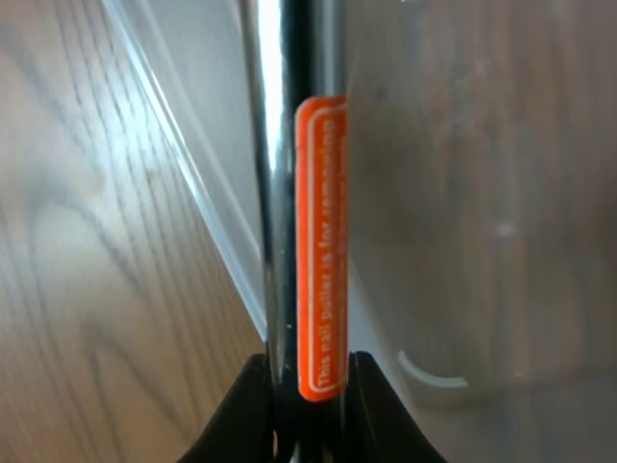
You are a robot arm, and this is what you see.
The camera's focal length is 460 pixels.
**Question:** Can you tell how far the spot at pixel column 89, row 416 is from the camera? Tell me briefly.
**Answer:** 310 mm, roughly.

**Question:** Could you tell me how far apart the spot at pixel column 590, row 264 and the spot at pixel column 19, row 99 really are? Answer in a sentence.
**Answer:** That's roughly 319 mm.

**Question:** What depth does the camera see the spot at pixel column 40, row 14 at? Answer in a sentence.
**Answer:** The camera is 242 mm from the spot at pixel column 40, row 14.

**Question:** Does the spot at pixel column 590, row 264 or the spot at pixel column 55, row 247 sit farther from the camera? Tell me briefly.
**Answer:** The spot at pixel column 55, row 247.

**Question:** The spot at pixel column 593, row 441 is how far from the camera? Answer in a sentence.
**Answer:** I'd say 249 mm.

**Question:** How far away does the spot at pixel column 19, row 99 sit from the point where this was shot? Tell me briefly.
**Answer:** About 257 mm from the camera.

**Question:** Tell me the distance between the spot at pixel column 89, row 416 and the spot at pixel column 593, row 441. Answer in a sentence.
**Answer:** That's roughly 308 mm.

